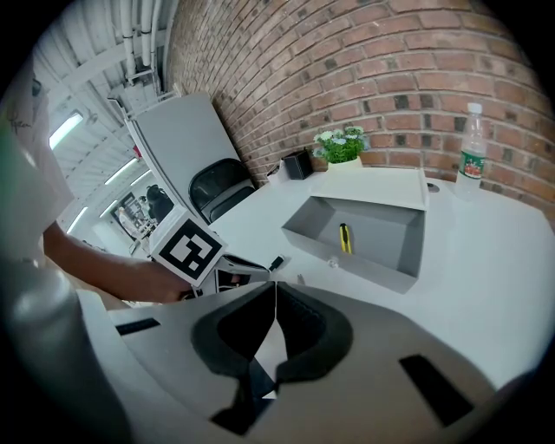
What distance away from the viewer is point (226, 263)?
6.83 inches

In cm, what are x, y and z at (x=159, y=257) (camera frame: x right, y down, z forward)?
(-12.2, 3.9, 10.4)

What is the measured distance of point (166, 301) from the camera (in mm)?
130

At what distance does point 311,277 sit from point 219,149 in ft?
3.049

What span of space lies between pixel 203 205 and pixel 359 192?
32.20 inches

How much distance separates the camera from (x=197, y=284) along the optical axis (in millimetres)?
125

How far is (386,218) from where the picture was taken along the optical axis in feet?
0.727

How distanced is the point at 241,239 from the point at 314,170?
1.565ft

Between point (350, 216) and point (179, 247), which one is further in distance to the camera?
point (350, 216)

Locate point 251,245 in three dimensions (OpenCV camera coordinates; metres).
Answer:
(-0.074, 0.073, 0.354)

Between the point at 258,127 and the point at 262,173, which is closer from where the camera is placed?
the point at 258,127

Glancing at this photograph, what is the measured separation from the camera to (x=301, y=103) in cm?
42.7

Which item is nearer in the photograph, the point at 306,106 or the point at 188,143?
the point at 306,106

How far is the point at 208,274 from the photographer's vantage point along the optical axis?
0.135 m

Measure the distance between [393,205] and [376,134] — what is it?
0.325 meters

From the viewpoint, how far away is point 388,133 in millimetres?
301

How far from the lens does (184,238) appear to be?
0.399ft

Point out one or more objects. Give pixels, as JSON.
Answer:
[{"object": "water bottle", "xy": [468, 139]}]
